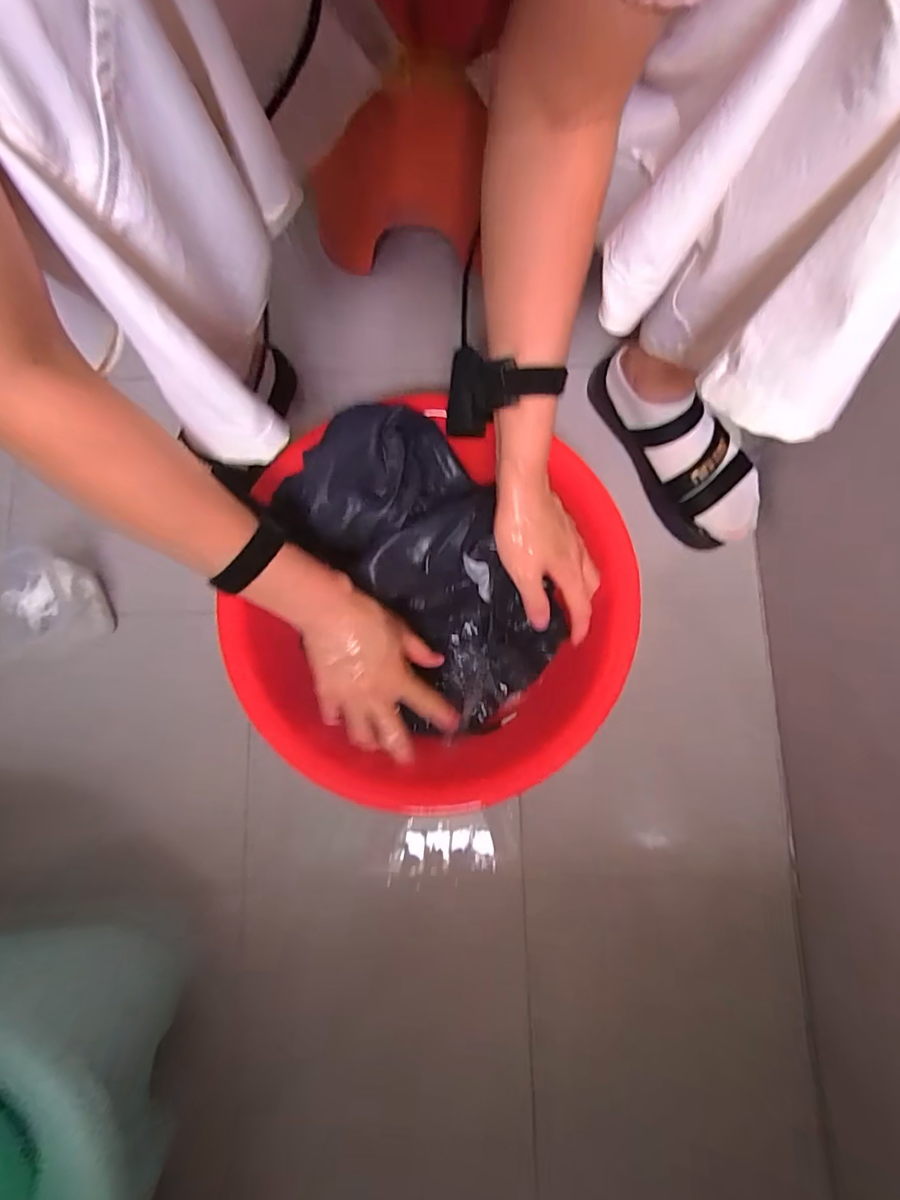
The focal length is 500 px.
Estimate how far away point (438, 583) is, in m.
0.463
